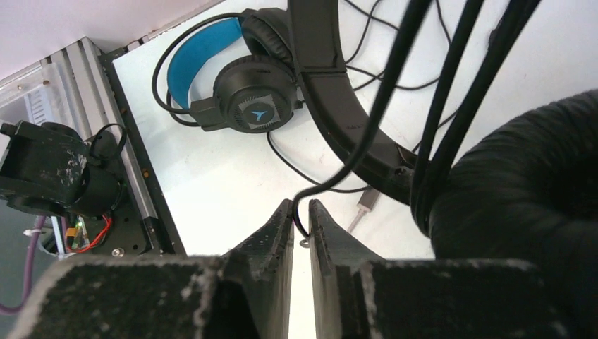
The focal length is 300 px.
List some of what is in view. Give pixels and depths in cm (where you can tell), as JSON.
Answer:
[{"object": "large black ear cup", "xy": [522, 191]}, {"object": "thin black cable", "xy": [392, 78]}, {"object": "blue-banded headphones", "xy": [254, 106], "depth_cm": 34.8}]

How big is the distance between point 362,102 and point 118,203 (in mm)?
350

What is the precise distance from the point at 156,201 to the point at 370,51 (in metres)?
0.371

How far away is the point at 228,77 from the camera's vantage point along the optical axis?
337 millimetres

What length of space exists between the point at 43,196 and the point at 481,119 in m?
0.492

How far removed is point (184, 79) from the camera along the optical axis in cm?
44.1

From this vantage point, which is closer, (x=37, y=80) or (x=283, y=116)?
(x=283, y=116)

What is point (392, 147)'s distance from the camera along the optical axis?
0.350ft

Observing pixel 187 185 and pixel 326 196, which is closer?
pixel 326 196

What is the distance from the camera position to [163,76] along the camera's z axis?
47.7 cm

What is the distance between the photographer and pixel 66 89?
0.491 m

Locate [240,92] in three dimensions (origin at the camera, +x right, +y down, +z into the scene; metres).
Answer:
(-0.067, -0.085, 0.334)

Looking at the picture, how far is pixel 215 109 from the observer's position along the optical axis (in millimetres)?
357

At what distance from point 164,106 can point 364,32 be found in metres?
0.304

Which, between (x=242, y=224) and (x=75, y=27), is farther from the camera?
(x=75, y=27)

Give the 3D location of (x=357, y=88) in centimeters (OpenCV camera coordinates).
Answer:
(7.7, -11.2, 41.8)

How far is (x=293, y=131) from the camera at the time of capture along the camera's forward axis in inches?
16.21

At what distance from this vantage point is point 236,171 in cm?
40.3
